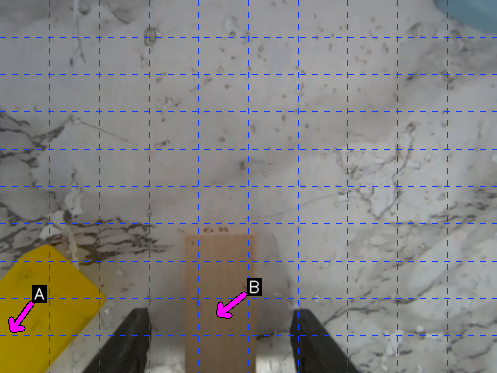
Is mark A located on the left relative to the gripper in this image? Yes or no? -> Yes.
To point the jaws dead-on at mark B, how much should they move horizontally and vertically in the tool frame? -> You'd go 0.0 inches to the right and 0.4 inches up.
